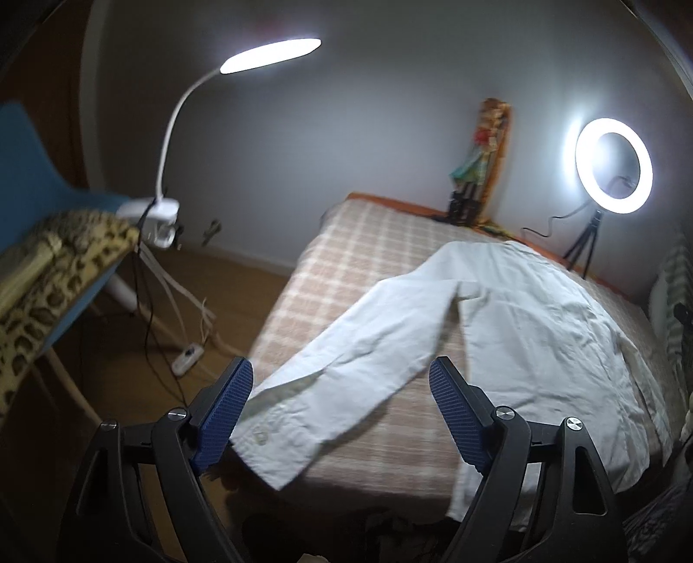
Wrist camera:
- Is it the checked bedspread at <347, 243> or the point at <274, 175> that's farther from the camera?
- the point at <274, 175>
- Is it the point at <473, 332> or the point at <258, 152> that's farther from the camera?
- the point at <258, 152>
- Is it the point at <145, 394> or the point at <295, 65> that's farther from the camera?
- the point at <145, 394>
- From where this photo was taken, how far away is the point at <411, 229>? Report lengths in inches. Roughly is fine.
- 20 inches
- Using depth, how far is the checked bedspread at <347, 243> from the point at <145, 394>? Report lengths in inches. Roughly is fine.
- 24 inches
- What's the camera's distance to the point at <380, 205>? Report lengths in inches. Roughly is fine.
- 23 inches
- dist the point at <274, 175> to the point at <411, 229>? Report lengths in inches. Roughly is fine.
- 15 inches
